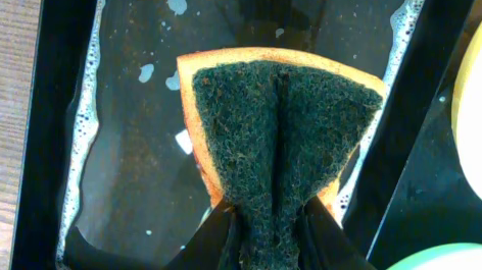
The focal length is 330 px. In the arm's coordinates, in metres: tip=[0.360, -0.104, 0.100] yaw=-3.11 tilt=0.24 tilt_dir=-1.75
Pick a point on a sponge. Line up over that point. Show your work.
Sponge: pixel (282, 106)
Where the gripper would land: (267, 204)
Gap right in the picture ≈ 0.004 m
Gap up in the picture ≈ 0.029 m
Picture right, in the arm's axes = (cos(yaw), sin(yaw)) = (cos(-3.11), sin(-3.11)) = (-1.000, -0.032)
Picture up, in the arm's axes = (-sin(yaw), cos(yaw)) = (0.032, -1.000)
Move = gap right · picture right + gap up · picture up = 0.004 · (-1.000, -0.032) + 0.029 · (0.032, -1.000) = (-0.003, -0.029) m
Target = tip + move = (0.360, -0.104) + (-0.003, -0.029) = (0.357, -0.133) m
Distance to move = √((-0.003)² + (-0.029)²) = 0.029 m
Lined up already (within 0.02 m)? 0.029 ≥ 0.02, so no
